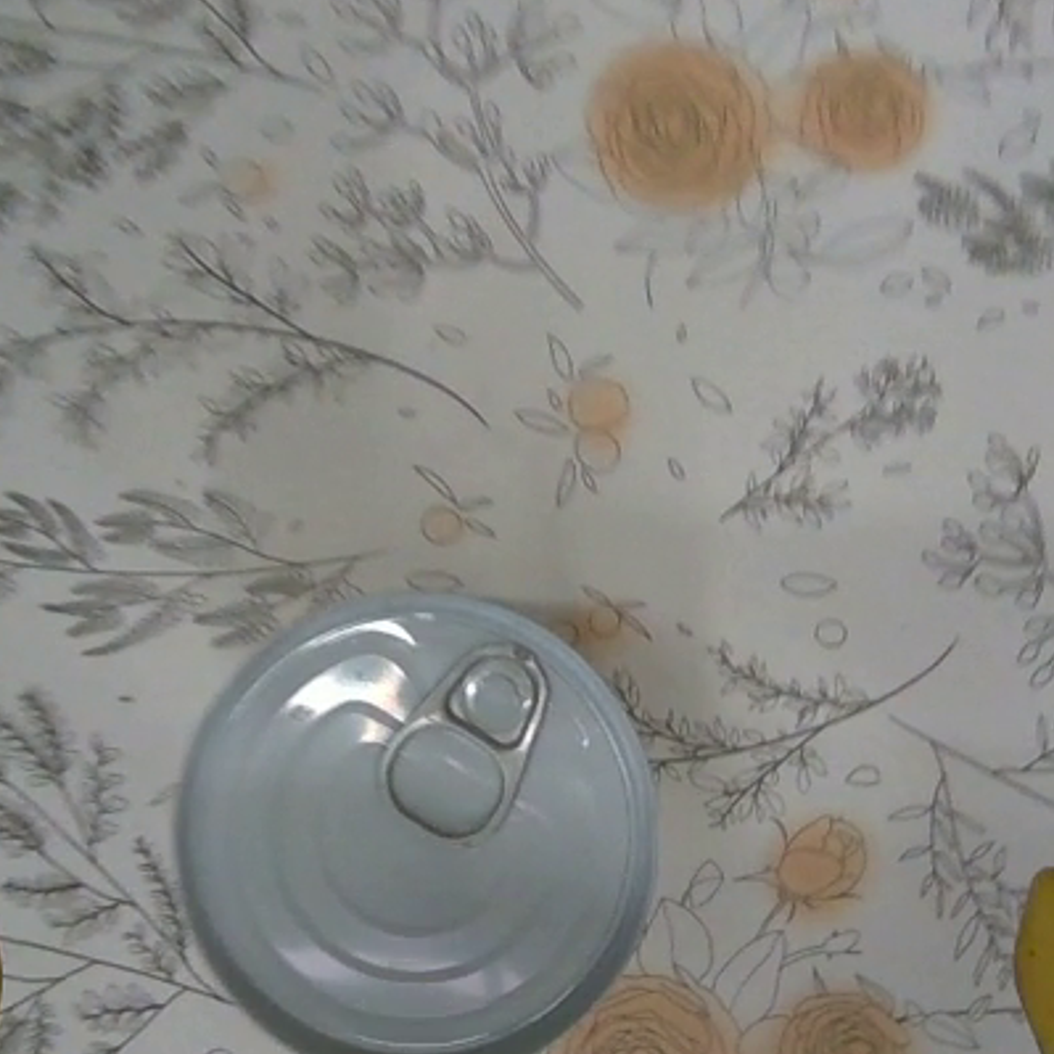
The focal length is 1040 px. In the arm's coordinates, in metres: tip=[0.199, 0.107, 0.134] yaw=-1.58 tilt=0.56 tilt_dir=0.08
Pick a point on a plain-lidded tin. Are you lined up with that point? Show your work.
Plain-lidded tin: pixel (416, 804)
Going straight down, the gripper lands at: (528, 820)
Offset right in the image ≈ -0.017 m
Offset up in the image ≈ 0.003 m
Image right, in the arm's axes = (cos(yaw), sin(yaw)) = (cos(-1.58), sin(-1.58)) = (-0.009, -1.000)
Image up, in the arm's axes = (-sin(yaw), cos(yaw)) = (1.000, -0.009)
Move = offset right * image right + offset up * image up = -0.017 * (-0.009, -1.000) + 0.003 * (1.000, -0.009) = (0.003, 0.017) m
New position = tip + move = (0.199, 0.107) + (0.003, 0.017) = (0.202, 0.124) m
Distance to move = sqrt(0.003^2 + 0.017^2) = 0.017 m
Lined up (within 0.02 m)? 0.017 < 0.02, so yes
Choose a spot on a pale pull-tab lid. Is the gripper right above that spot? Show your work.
Pale pull-tab lid: pixel (455, 762)
Going straight down, the gripper lands at: (528, 820)
Offset right in the image ≈ -0.011 m
Offset up in the image ≈ 0.009 m
Image right, in the arm's axes = (cos(yaw), sin(yaw)) = (cos(-1.58), sin(-1.58)) = (-0.009, -1.000)
Image up, in the arm's axes = (-sin(yaw), cos(yaw)) = (1.000, -0.009)
Move = offset right * image right + offset up * image up = -0.011 * (-0.009, -1.000) + 0.009 * (1.000, -0.009) = (0.009, 0.011) m
New position = tip + move = (0.199, 0.107) + (0.009, 0.011) = (0.208, 0.118) m
Distance to move = sqrt(0.009^2 + 0.011^2) = 0.014 m
Lined up (within 0.02 m)? 0.014 < 0.02, so yes
